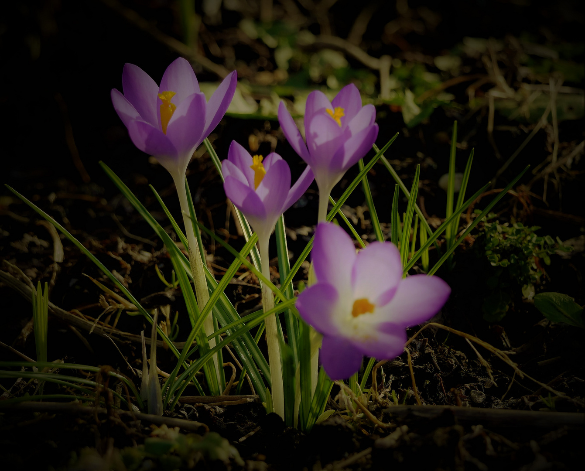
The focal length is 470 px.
Please tell me the depth of the green grass blade at <222, 312> as seen from the camera. Answer in m.
Answer:
0.163
Is the separation between the open crocus flower facing camera at <364, 301> and the camera under 0.05 meters? (yes/no)
Answer:
No
How much distance separates the camera from the dry brown stick at <490, 349> (m)?
Answer:
0.174
The spot at <12, 309> or the upright crocus flower at <174, 134>: which one is nearer the camera?
Answer:
upright crocus flower at <174, 134>
What's the distance from my viewpoint to the narrow grass leaf at <477, 221> (m)?
Answer:
0.160
Which is at a greater distance from the camera, the white flower stem at <316, 348> or the spot at <558, 230>?
Answer:
spot at <558, 230>
What's the depth to the spot at <182, 79> (m)?
Answer:
0.149
Is it more than 0.31 meters from the camera to the spot at <490, 247>? (yes/no)
Answer:
No
